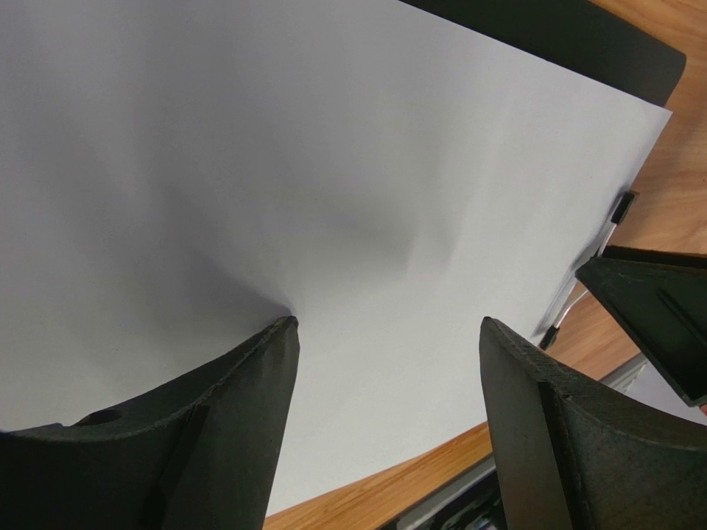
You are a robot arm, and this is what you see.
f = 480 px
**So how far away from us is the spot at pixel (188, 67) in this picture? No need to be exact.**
about 9cm

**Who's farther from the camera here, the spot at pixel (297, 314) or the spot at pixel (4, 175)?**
the spot at pixel (297, 314)

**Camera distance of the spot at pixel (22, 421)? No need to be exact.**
about 12cm

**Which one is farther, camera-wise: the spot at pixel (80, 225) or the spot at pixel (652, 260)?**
the spot at pixel (652, 260)

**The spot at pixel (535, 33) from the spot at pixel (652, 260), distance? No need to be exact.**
about 15cm

